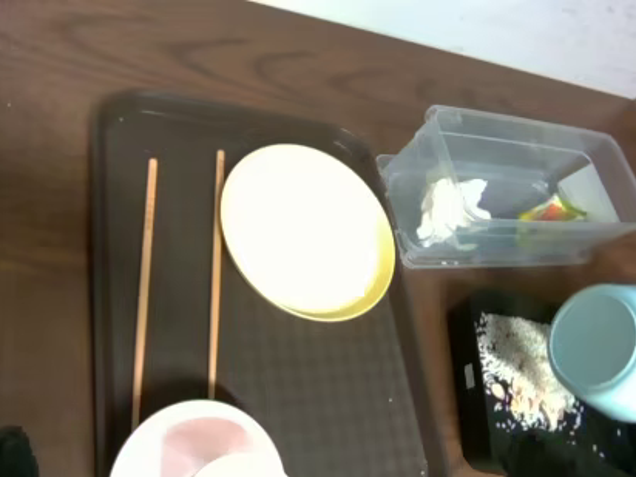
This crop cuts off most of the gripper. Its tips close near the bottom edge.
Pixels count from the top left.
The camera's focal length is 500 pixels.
The fingertips would draw level with the yellow plate located at (304,223) after a forward move of 39.7 cm.
The arm's lateral step to align the jaws with the dark brown tray located at (324,378) is 4.9 cm to the right.
In the left-right direction, the yellow plate located at (304,223) is displaced from the claw by 3.5 cm to the right.
